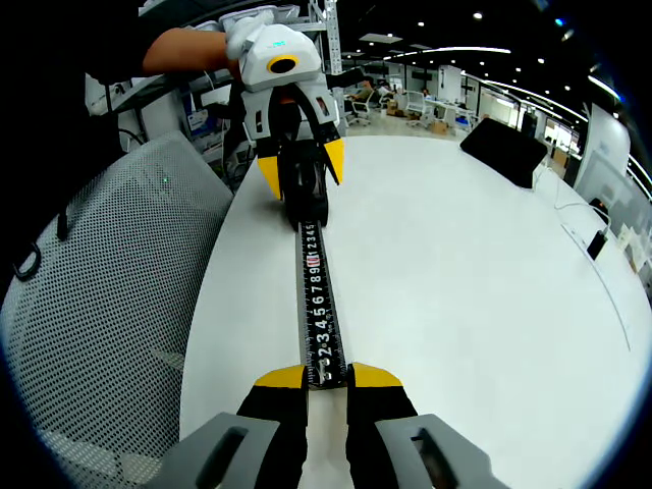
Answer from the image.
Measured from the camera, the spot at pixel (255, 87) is 0.156 meters away.
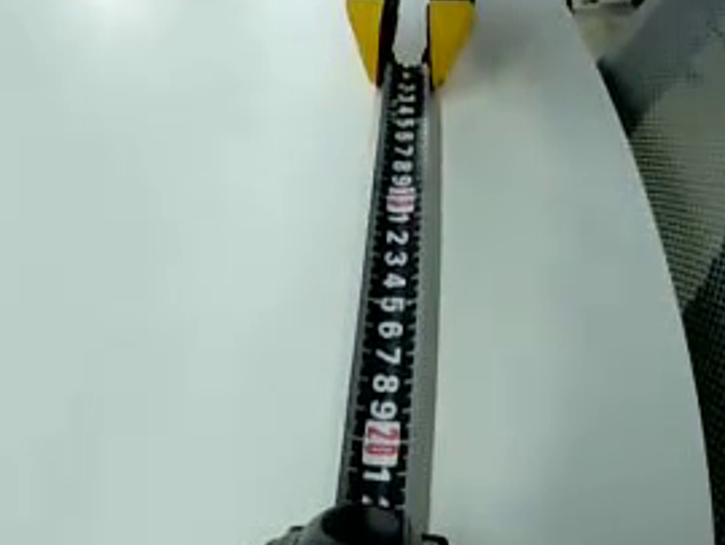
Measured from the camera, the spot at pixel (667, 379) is 0.188 meters away.
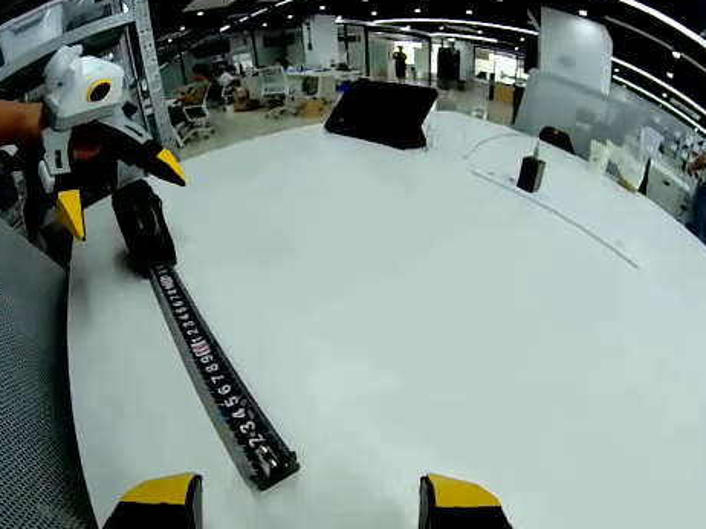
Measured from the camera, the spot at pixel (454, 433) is 0.156 meters away.
